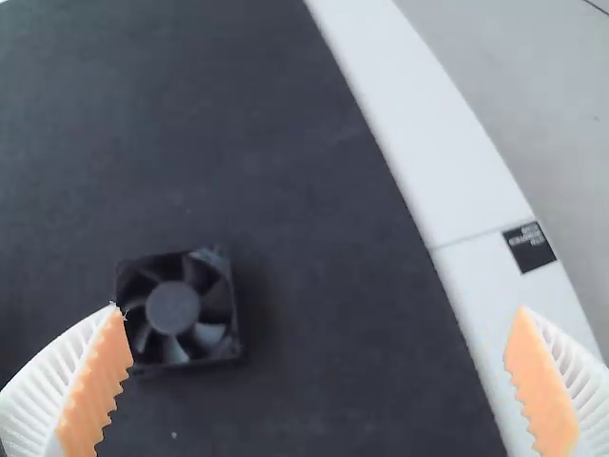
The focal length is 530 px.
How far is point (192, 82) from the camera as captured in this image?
21.29 inches

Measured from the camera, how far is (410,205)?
0.475 meters

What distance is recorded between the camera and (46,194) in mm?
461

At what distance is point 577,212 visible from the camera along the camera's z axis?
1.658ft

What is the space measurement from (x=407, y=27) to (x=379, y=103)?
0.526 feet

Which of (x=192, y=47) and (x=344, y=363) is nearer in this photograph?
(x=344, y=363)

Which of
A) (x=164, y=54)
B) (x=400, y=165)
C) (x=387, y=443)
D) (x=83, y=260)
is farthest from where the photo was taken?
(x=164, y=54)

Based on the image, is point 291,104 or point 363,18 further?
point 363,18

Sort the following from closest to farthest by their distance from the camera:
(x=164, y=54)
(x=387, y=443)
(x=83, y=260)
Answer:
1. (x=387, y=443)
2. (x=83, y=260)
3. (x=164, y=54)

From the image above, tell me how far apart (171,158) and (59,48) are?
0.938 ft

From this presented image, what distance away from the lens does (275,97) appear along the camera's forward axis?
53.1cm

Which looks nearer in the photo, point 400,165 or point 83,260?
point 83,260

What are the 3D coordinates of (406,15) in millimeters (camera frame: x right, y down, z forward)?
(132, -312, 658)

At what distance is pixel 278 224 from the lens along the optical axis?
45.3cm

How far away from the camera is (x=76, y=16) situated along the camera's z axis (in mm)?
616

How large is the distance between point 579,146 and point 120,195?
0.520m

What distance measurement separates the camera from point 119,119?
51.1 centimetres

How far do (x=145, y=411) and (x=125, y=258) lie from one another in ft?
0.449

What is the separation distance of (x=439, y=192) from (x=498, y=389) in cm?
19.5

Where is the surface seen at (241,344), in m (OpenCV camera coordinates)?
(-0.055, 0.081, 0.398)

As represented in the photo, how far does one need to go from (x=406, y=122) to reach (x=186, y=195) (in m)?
0.237

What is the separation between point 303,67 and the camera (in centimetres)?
55.8

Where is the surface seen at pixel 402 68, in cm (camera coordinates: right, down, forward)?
(10.6, -19.9, 57.3)
